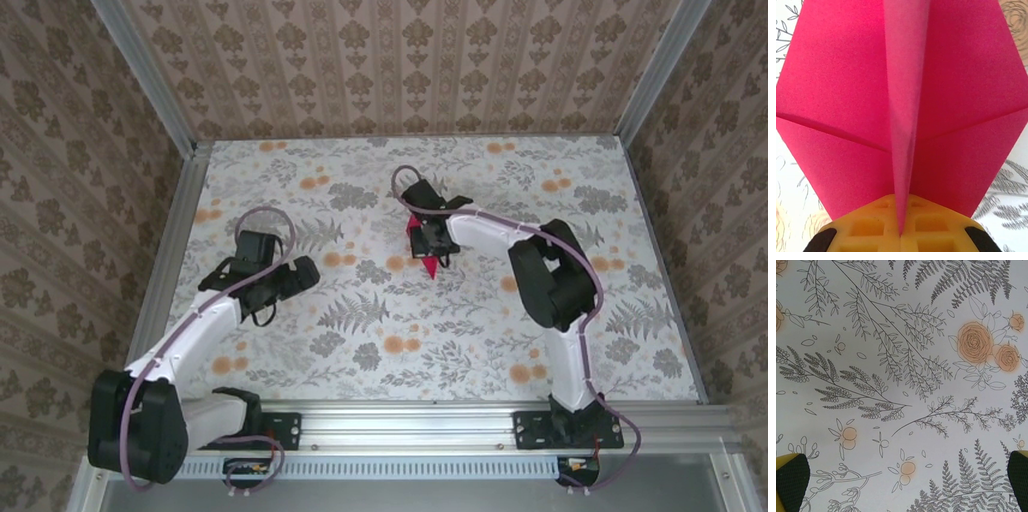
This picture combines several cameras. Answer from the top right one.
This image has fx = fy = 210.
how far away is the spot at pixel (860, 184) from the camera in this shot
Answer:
It's roughly 8.3 cm from the lens.
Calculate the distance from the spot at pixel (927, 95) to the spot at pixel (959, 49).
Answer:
About 2.0 cm, straight-line.
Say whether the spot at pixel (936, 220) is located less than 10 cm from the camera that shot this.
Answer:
yes
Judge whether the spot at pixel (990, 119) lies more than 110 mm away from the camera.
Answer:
no
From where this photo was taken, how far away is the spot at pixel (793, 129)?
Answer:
Somewhere near 7.5 cm.
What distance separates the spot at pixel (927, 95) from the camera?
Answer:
About 7.5 cm from the camera.
